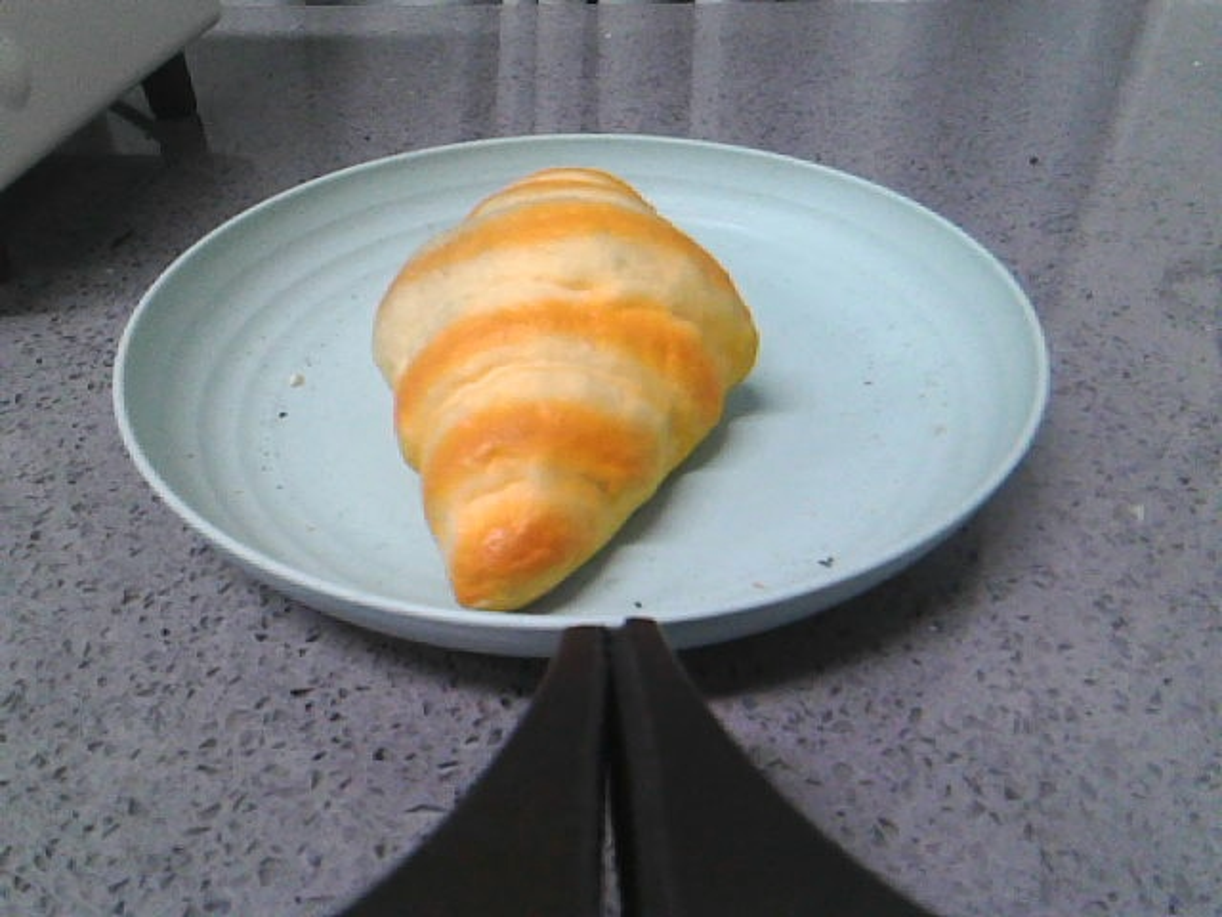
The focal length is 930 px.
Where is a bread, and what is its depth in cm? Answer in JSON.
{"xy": [556, 373], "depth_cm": 17.8}
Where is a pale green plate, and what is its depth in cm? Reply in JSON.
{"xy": [900, 440], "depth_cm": 21.5}
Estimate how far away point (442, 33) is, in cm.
49.4
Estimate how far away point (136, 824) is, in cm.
14.7
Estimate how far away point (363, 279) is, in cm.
27.1
